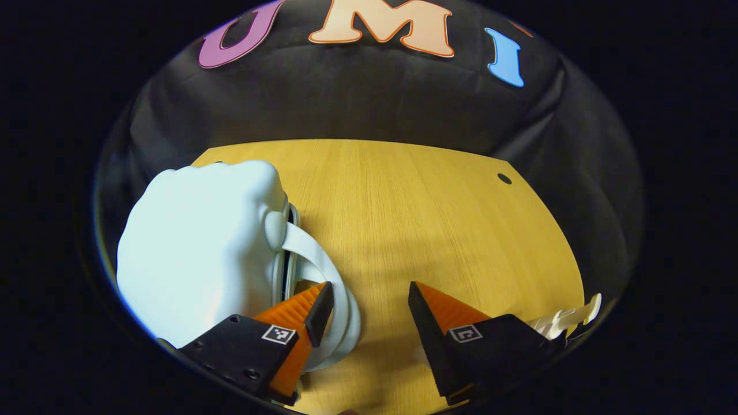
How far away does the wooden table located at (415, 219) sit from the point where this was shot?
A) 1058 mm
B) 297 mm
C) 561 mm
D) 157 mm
B
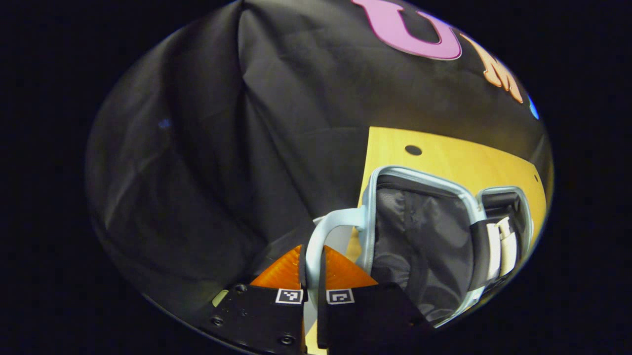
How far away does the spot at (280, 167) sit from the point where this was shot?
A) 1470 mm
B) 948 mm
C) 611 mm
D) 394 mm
C
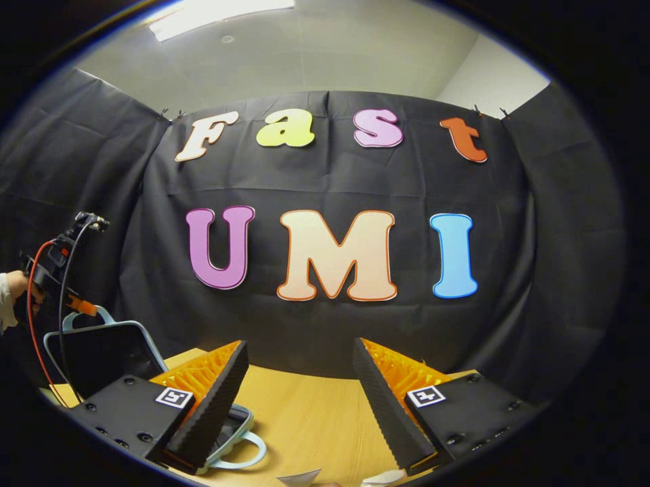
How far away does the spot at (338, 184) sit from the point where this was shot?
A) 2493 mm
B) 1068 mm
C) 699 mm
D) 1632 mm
C
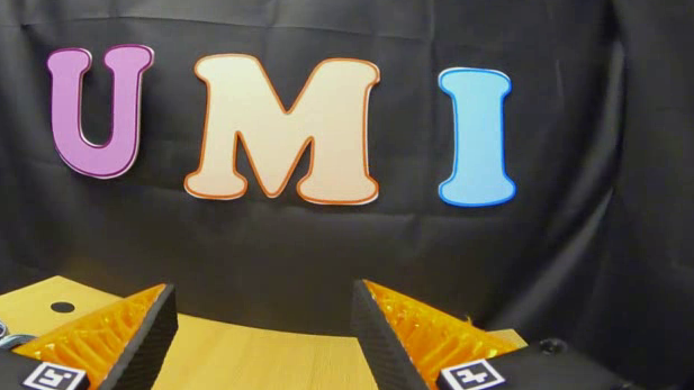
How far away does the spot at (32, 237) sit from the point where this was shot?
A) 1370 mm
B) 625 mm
B
